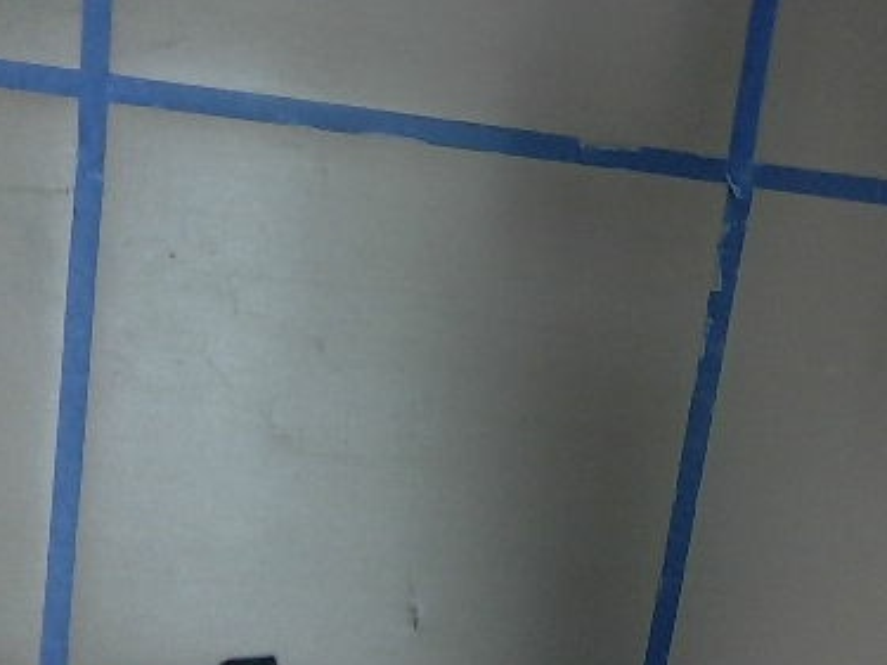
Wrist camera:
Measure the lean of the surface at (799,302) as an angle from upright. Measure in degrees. 90
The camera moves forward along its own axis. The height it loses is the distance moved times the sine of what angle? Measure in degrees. 76
